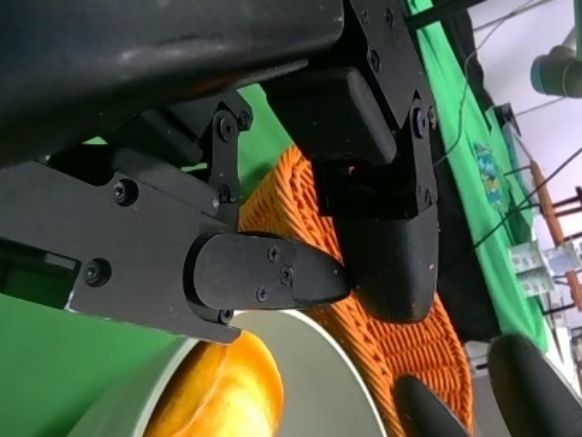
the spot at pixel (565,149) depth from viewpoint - 74.9 inches
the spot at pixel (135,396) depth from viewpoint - 7.6 inches
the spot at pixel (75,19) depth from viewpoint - 2.7 inches
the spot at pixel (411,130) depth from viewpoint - 5.1 inches
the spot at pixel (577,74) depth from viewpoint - 52.5 inches
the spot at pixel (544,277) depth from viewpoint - 40.2 inches
